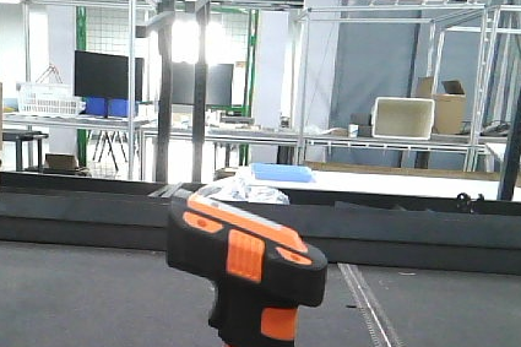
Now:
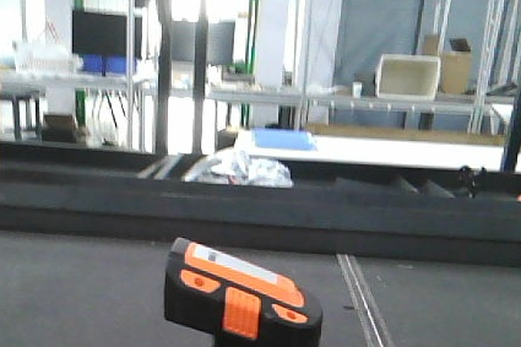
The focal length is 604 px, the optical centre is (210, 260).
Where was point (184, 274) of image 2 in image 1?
[187, 215]
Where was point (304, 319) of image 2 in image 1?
[309, 262]
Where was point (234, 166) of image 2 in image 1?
[234, 192]
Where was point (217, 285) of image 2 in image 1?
[220, 226]
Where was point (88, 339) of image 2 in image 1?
[88, 330]
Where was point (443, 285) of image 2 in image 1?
[446, 288]
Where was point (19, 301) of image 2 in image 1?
[17, 298]
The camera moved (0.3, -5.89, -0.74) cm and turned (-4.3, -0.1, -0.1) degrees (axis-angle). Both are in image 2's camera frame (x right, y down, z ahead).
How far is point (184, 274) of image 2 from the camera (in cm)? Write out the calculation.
In image 1: (187, 215)
Lens distortion: small
Corrected for the turn = (187, 215) rotated by (4.3, 0.1, 0.1) degrees = (188, 169)
Disparity in y = 169 - 274 = -105 px
Pixels from centre = 169 - 260 = -91 px
Depth = (focal length * move down - pixels from centre * move ahead) / disparity = (604 * (-5.89) - (-91) * (-0.74)) / (-105) = (-3557.56 - 67.34) / (-105) = -3624.9 / (-105) = 34.5 cm
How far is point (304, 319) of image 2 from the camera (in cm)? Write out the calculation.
In image 1: (309, 262)
Lens distortion: small
Corrected for the turn = (309, 262) rotated by (4.3, 0.1, 0.1) degrees = (310, 217)
Disparity in y = 217 - 319 = -102 px
Pixels from centre = 217 - 260 = -43 px
Depth = (focal length * move down - pixels from centre * move ahead) / disparity = (604 * (-5.89) - (-43) * (-0.74)) / (-102) = (-3557.56 - 31.82) / (-102) = -3589.38 / (-102) = 35.2 cm
